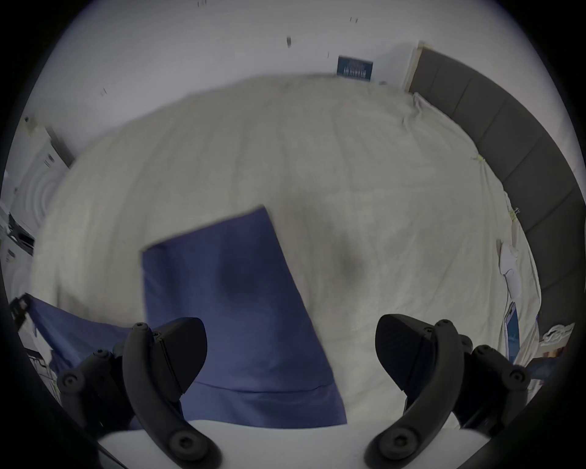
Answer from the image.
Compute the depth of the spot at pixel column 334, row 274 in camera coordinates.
176 millimetres.
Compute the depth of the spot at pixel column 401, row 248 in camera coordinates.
188 millimetres.
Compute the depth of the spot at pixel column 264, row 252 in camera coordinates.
180 millimetres.
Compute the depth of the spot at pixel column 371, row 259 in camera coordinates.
182 millimetres.
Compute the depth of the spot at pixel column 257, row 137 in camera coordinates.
279 millimetres.
